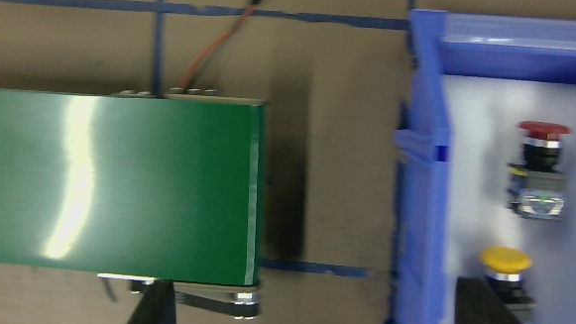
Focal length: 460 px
What's the horizontal offset of the red button near (541,129) from the tool tip in this view, in m?
right by 0.207 meters
Is the gripper currently to the right of the yellow button near (506,259), so that it must move left?
no
Say the depth of the red button near (541,129). In m, please.
about 0.383 meters
